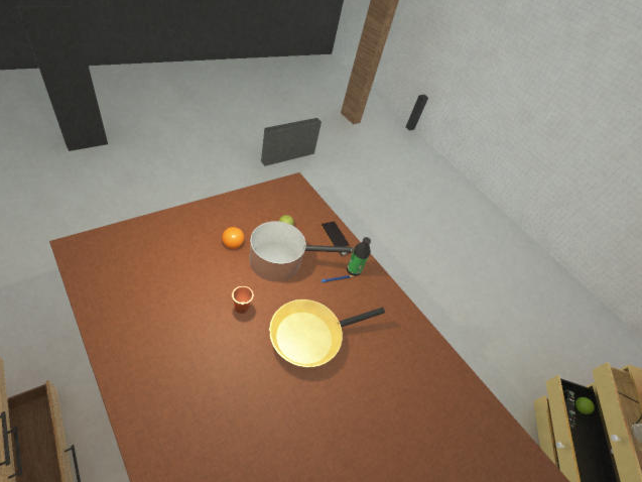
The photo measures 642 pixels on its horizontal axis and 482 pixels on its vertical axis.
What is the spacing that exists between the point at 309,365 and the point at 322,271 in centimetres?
40.0

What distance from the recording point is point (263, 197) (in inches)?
65.85

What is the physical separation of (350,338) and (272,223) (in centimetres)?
50.7

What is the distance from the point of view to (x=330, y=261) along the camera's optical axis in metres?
1.510

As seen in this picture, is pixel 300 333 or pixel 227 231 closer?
pixel 300 333

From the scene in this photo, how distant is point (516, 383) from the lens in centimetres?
230.5

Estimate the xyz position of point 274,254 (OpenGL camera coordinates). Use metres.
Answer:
(-0.181, -0.053, -1.471)

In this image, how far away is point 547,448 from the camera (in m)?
2.007

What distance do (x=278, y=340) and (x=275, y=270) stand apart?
241mm

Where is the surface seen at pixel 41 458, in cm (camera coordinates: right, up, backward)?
(-117.5, -91.3, -159.6)

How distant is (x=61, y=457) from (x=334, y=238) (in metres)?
1.401

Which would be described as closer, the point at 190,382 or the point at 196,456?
the point at 196,456

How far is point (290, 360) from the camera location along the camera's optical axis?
1.184 meters

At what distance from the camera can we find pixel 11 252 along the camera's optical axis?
7.184 ft

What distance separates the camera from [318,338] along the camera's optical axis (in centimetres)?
127.7

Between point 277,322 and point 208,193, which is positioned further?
point 208,193

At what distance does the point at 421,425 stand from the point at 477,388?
256mm

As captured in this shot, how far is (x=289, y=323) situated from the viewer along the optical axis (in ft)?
4.239

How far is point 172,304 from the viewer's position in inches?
49.40

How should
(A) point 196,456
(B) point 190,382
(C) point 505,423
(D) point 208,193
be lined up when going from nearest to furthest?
(A) point 196,456, (B) point 190,382, (C) point 505,423, (D) point 208,193

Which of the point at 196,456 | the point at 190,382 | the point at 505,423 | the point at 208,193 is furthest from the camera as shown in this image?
the point at 208,193

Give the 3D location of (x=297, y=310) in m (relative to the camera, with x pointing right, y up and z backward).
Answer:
(-0.082, -0.240, -1.321)

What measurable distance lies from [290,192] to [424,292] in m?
1.363
